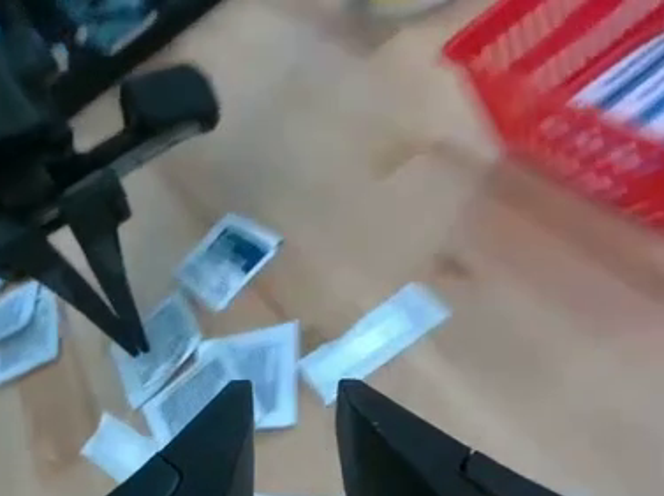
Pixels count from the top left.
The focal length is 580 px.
The packets vs the printed packet, closer to tool tip?
Answer:
The packets.
